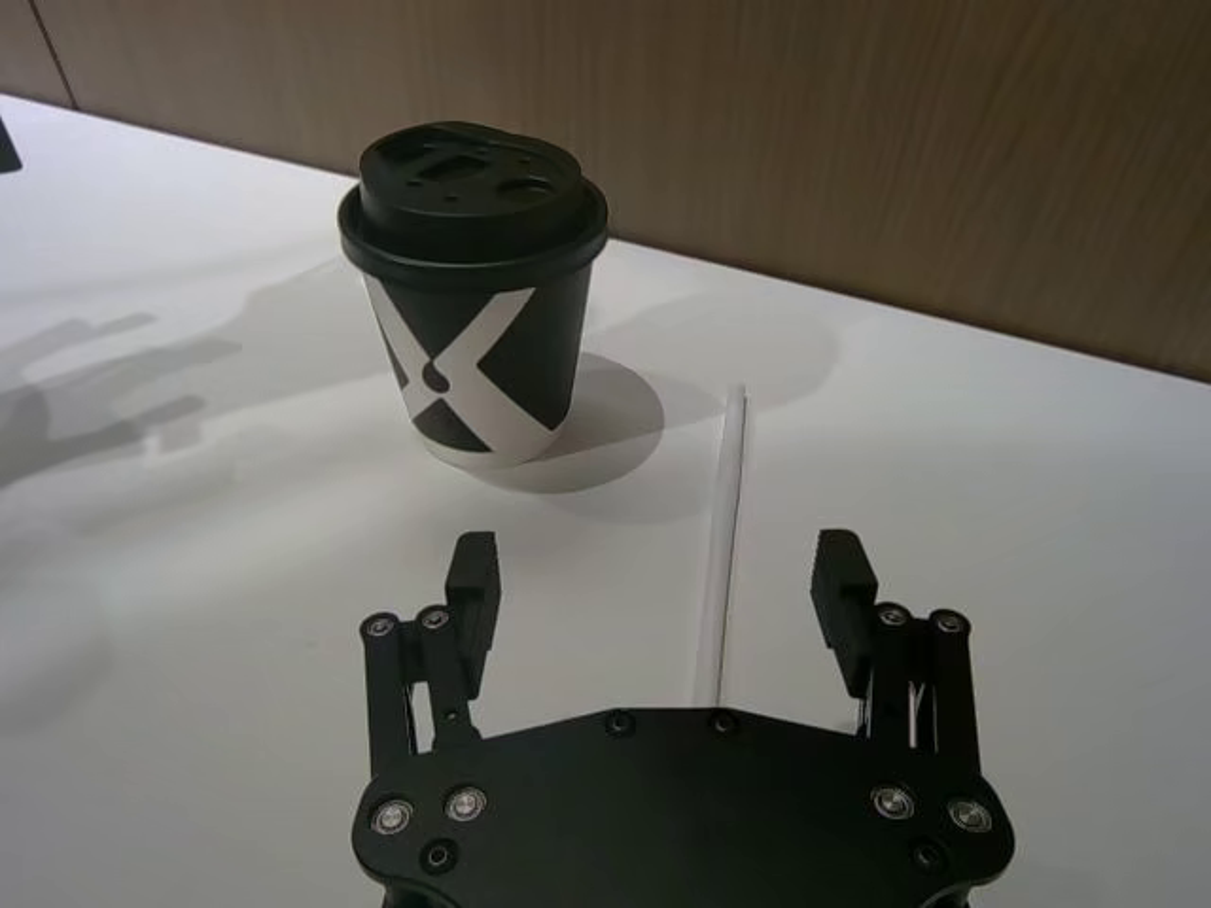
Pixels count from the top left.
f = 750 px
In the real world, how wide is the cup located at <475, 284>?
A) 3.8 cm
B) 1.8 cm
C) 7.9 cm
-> C)
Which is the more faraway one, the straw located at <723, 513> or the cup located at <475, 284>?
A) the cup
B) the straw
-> B)
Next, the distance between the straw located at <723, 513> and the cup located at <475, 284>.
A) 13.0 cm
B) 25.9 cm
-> A)
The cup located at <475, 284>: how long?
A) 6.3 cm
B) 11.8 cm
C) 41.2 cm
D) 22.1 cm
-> B)
